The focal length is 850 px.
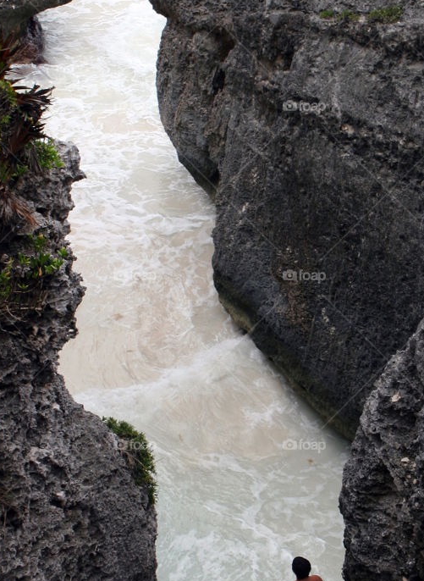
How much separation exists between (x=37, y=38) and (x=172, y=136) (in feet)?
21.5

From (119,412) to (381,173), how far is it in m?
4.64

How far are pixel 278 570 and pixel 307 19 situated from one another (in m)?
6.45

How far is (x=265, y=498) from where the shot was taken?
10.5m

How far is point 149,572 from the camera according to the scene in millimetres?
7846

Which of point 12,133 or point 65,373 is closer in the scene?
point 12,133

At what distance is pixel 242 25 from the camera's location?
11364mm

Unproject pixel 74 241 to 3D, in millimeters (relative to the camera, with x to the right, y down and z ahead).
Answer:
(-2245, -811, 14193)

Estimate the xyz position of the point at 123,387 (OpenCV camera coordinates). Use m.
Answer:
(-1.20, 1.31, 11.85)

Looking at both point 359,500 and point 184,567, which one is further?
point 184,567

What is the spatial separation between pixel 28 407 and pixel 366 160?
5.19 m

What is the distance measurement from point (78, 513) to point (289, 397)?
542 cm

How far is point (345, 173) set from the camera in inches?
397

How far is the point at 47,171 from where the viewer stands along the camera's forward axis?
6403 mm

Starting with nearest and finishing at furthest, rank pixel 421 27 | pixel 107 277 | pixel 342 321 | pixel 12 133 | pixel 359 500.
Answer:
pixel 12 133 < pixel 359 500 < pixel 421 27 < pixel 342 321 < pixel 107 277

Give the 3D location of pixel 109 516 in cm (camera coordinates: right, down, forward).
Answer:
(-84, 187, 735)

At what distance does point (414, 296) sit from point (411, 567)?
3.60m

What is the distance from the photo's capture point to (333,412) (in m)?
11.1

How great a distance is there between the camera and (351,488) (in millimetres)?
7214

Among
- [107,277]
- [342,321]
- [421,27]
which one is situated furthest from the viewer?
[107,277]

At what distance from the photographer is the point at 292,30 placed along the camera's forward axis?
34.7 feet

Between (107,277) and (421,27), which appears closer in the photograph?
(421,27)

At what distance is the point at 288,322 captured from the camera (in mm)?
11497
